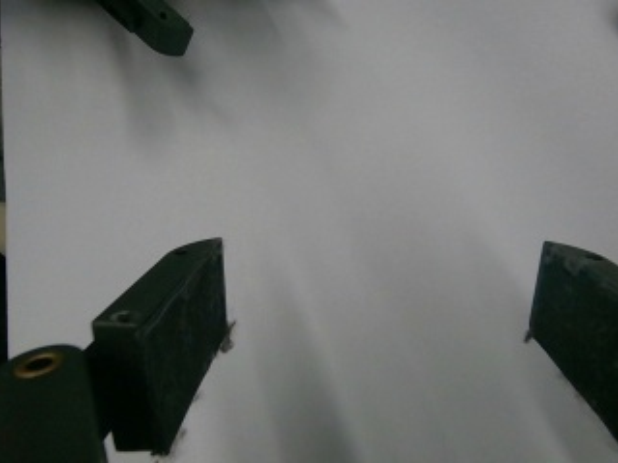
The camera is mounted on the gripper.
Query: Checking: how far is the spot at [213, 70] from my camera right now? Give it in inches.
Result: 9.1
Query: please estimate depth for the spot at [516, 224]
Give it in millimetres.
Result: 162
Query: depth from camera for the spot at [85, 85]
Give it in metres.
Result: 0.230
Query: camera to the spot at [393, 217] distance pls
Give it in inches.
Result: 6.7
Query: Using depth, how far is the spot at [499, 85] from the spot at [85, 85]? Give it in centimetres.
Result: 21.6
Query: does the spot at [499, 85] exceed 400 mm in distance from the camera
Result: No.
